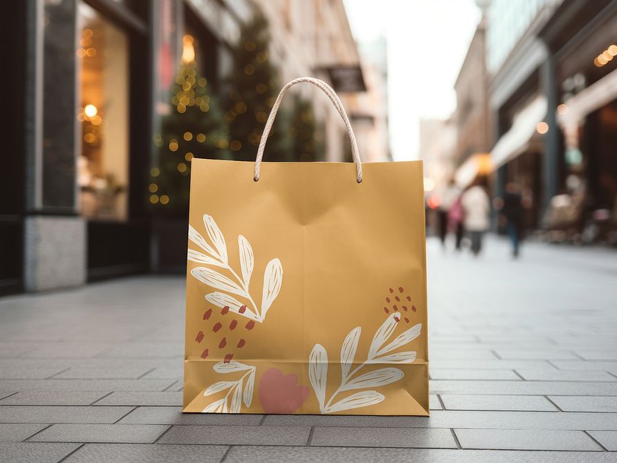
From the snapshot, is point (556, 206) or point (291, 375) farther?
point (556, 206)

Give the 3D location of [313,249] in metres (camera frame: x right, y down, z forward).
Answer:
(0.02, 0.07, 2.45)

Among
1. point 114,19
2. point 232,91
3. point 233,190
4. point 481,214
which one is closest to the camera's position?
point 233,190

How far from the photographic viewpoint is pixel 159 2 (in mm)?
10234

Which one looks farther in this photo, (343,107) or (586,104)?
(586,104)

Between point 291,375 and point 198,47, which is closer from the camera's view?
point 291,375

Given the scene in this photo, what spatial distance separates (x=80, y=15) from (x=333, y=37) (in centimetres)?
2484

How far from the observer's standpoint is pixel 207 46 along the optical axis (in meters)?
12.8

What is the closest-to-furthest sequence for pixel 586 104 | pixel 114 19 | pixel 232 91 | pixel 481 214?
pixel 114 19
pixel 232 91
pixel 481 214
pixel 586 104

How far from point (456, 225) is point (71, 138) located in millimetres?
12995

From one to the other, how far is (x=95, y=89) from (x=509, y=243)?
60.6ft

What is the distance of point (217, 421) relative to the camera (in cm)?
243

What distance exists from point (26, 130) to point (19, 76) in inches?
22.9

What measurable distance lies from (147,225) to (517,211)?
9.21 m

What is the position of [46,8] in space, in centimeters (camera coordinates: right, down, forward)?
(-288, -245, 708)

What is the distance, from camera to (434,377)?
3.24m

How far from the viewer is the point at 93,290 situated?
7463 mm

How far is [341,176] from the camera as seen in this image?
96.2 inches

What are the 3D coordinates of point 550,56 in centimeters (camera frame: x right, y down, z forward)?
(813, -589, 2188)

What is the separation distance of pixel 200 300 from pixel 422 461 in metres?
0.99

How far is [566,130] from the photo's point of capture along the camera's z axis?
21448 mm

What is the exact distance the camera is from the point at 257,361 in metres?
2.44

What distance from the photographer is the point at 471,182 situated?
41.4 m
